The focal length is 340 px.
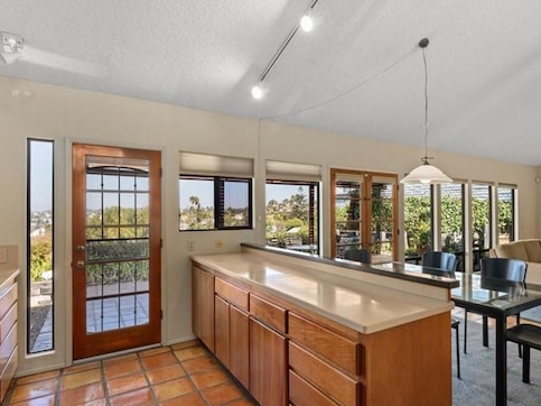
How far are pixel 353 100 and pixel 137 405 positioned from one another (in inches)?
139

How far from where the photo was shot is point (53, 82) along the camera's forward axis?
10.6 ft

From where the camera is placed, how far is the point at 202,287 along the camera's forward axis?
3.41m

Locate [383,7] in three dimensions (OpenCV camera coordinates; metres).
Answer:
(0.85, -1.45, 2.48)

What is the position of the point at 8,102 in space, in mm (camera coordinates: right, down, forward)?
(-2187, -840, 3116)

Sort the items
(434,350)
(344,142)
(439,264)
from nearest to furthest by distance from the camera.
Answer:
(434,350), (439,264), (344,142)

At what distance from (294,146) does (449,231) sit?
3708 millimetres

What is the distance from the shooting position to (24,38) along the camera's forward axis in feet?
8.68

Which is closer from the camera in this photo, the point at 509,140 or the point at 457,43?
the point at 457,43

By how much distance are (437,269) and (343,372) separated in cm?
233

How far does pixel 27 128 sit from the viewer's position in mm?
3178

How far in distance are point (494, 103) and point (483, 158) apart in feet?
8.30

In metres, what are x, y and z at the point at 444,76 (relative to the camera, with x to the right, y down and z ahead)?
(1.86, -1.34, 3.47)

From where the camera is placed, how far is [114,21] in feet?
8.24

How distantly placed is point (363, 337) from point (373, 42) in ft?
8.07

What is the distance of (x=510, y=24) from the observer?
2.75m

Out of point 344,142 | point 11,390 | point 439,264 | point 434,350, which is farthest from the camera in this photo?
point 344,142

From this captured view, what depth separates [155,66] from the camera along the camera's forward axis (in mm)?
3044

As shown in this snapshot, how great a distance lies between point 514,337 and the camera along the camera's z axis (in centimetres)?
234

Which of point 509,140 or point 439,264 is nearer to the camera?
point 439,264

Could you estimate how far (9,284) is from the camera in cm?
270

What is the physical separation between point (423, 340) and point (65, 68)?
3342 mm

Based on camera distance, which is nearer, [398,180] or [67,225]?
[67,225]
